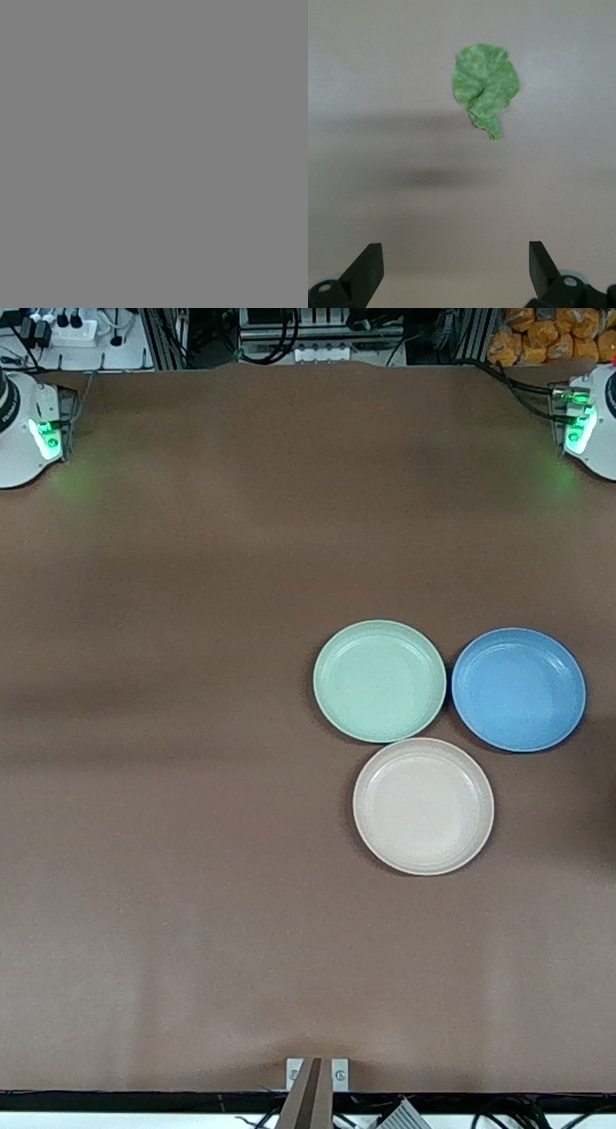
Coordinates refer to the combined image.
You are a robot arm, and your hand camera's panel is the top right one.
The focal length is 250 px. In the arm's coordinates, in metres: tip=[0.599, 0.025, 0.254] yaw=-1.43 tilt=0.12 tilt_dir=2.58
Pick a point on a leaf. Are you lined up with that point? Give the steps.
Leaf: pixel (484, 83)
Where the gripper would land: (476, 158)
Gap right in the image ≈ 0.014 m
Gap up in the image ≈ 0.121 m
Image right, in the arm's axes = (cos(yaw), sin(yaw)) = (cos(-1.43), sin(-1.43)) = (0.140, -0.990)
Image up, in the arm's axes = (-sin(yaw), cos(yaw)) = (0.990, 0.140)
Move = gap right × image right + gap up × image up = 0.014 × (0.140, -0.990) + 0.121 × (0.990, 0.140) = (0.122, 0.003) m
New position = tip + move = (0.599, 0.025) + (0.122, 0.003) = (0.721, 0.028) m
Length of the move = √(0.122² + 0.003²) = 0.122 m
Lined up (within 0.02 m)? 0.122 ≥ 0.02, so no
